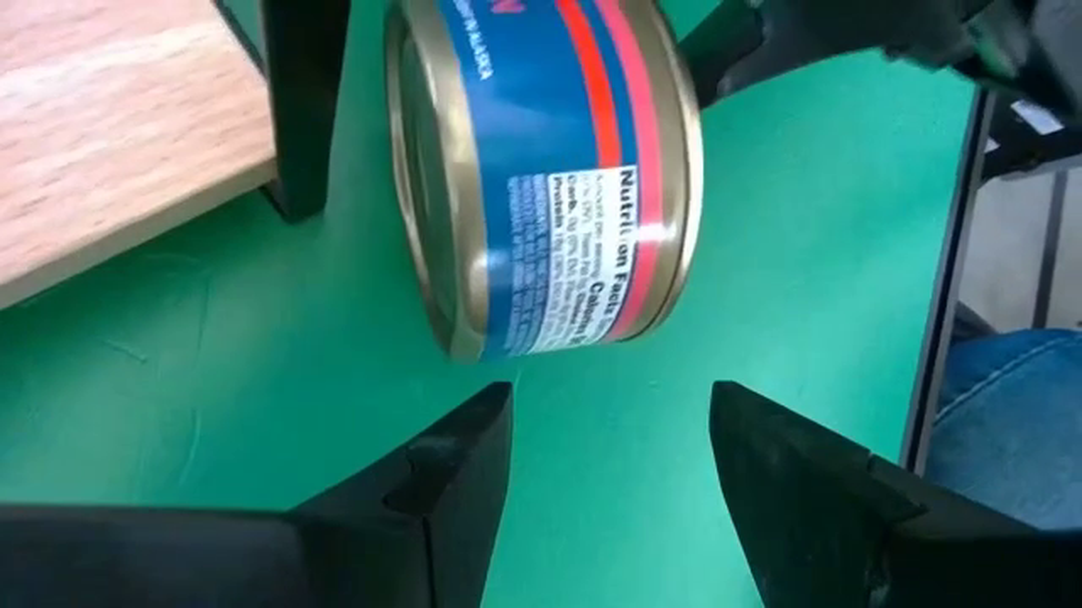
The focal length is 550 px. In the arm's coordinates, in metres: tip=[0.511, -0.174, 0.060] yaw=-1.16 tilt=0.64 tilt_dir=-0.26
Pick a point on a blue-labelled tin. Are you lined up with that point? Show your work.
Blue-labelled tin: at (546, 142)
Going straight down, the gripper lands at: (499, 399)
Gap right in the picture ≈ -0.022 m (measured parallel to the ground, though from here the point appears right of the landing spot)
Gap up in the picture ≈ 0.042 m
Picture right, in the arm's axes = (cos(yaw), sin(yaw)) = (cos(-1.16), sin(-1.16)) = (0.399, -0.917)
Picture up, in the arm's axes = (-sin(yaw), cos(yaw)) = (0.917, 0.399)
Move = gap right × picture right + gap up × picture up = -0.022 × (0.399, -0.917) + 0.042 × (0.917, 0.399) = (0.030, 0.037) m
New position = tip + move = (0.511, -0.174) + (0.030, 0.037) = (0.541, -0.137) m
Length of the move = √(0.030² + 0.037²) = 0.048 m
Lined up (within 0.02 m)? 0.048 ≥ 0.02, so no
